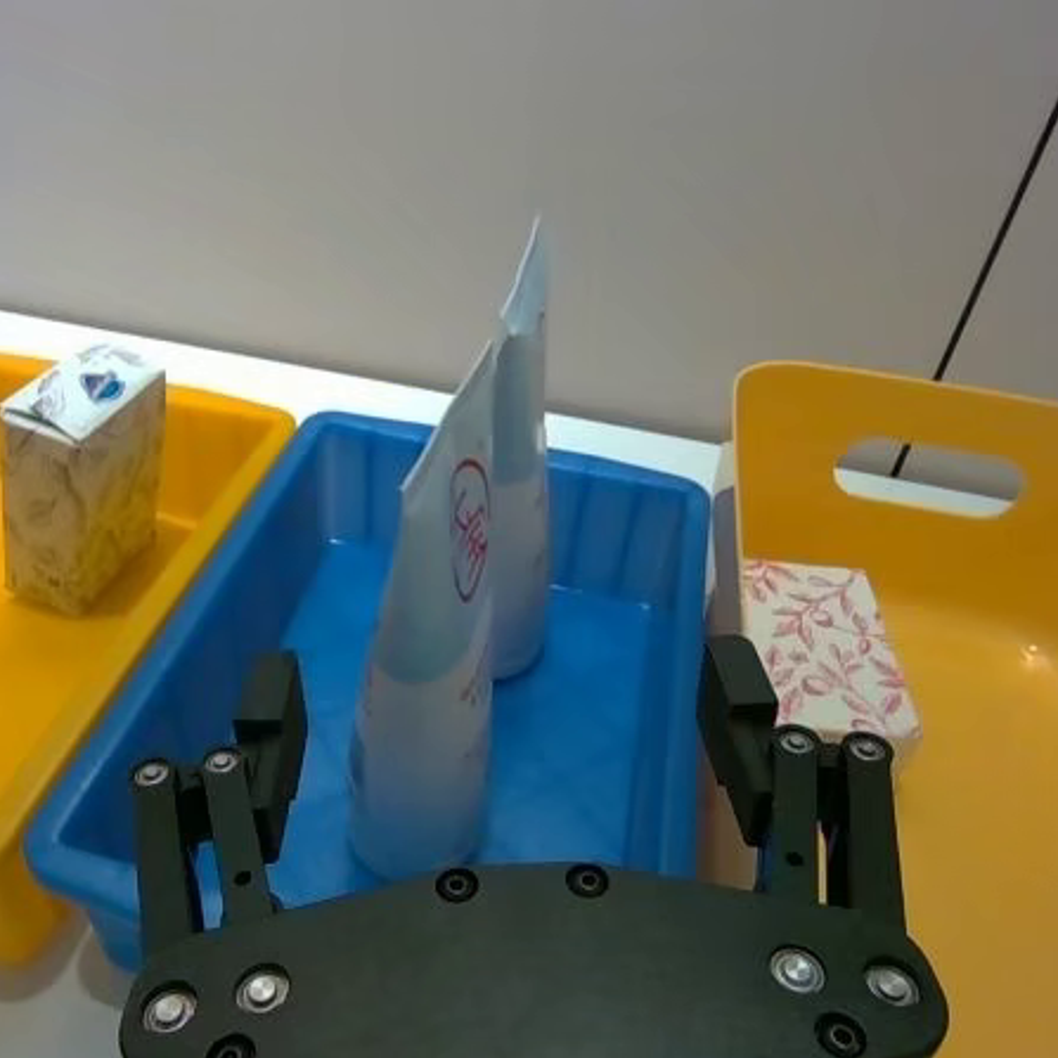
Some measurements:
1. From end to end, how long is the beige carton, in cm? A rough figure will do.
Probably 11 centimeters.
2. From this vantage point, how far off is the white box, in cm? A rough figure will do.
Estimated at 38 centimeters.
